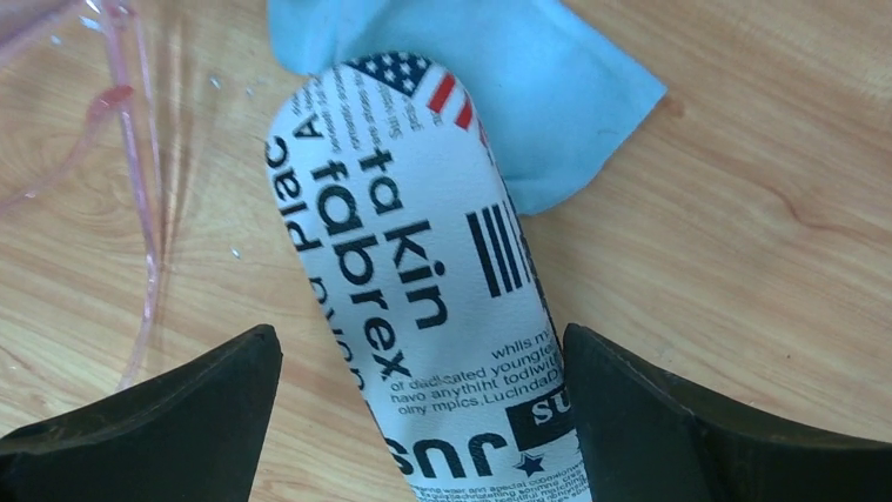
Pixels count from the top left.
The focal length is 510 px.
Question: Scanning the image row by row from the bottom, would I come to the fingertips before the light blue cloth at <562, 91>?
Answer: Yes.

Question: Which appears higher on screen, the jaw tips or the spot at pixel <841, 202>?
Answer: The spot at pixel <841, 202> is higher in the photo.

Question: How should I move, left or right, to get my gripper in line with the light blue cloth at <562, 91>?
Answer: I'd say right.

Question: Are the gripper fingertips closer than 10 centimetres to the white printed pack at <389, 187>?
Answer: Yes

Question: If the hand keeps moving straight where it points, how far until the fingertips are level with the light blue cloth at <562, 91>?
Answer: Close to 5.4 centimetres.

